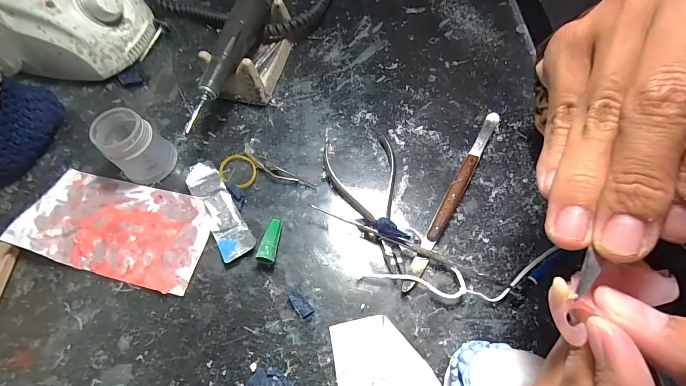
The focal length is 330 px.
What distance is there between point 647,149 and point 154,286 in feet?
0.92

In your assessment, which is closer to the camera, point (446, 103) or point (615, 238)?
point (615, 238)

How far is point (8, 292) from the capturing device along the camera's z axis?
0.814ft

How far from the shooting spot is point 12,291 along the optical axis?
0.25 metres

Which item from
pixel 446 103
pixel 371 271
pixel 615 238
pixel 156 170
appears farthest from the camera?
pixel 446 103

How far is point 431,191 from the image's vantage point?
0.887 feet

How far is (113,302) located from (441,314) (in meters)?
0.23

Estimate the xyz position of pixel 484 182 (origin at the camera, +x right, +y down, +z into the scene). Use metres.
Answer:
(0.116, -0.009, 0.271)

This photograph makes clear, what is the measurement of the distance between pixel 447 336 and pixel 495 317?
0.04 metres

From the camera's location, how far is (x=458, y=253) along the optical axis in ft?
0.81

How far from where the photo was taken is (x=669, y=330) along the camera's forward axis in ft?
0.29

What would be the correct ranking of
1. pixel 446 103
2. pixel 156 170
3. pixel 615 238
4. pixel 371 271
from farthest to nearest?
1. pixel 446 103
2. pixel 156 170
3. pixel 371 271
4. pixel 615 238

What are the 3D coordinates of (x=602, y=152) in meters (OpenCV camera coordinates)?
(0.083, -0.013, 0.106)

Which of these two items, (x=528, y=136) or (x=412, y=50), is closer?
(x=528, y=136)

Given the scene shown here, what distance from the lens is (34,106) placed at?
29.0cm

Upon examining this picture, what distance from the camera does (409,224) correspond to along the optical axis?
0.26 m

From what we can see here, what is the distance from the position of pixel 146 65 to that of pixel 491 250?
0.37 meters

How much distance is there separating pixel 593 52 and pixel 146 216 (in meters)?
0.30

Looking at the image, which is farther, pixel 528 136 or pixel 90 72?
pixel 90 72

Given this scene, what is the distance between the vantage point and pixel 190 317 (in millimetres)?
237

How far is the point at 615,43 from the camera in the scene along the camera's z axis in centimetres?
11.5

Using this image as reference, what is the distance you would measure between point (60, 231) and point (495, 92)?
390 mm

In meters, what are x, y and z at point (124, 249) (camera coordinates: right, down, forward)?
(-0.170, 0.043, 0.257)
